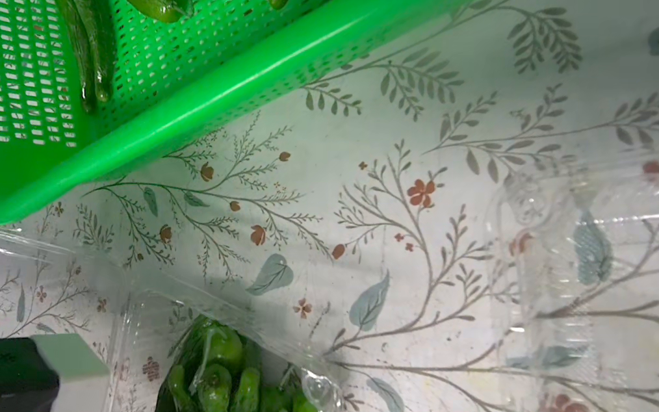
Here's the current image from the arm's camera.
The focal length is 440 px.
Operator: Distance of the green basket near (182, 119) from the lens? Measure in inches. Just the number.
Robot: 6.7
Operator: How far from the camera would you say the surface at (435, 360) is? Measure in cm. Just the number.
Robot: 22.4
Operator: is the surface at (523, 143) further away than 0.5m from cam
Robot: nope
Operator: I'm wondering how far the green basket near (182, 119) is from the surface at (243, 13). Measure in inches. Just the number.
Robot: 5.2
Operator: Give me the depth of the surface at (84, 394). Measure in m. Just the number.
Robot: 0.152
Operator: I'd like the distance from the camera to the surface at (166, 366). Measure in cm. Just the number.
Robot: 28.9
